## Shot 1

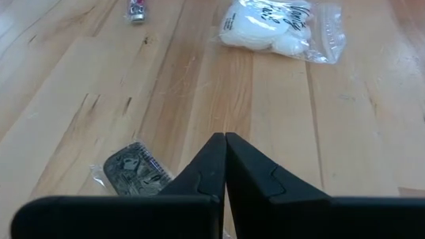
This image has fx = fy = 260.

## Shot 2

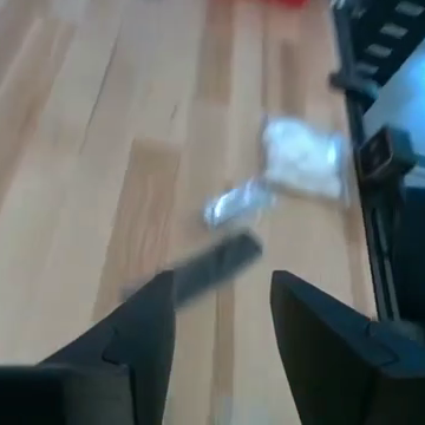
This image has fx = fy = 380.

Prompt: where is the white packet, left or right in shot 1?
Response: right

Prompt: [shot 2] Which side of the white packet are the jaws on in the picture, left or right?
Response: left

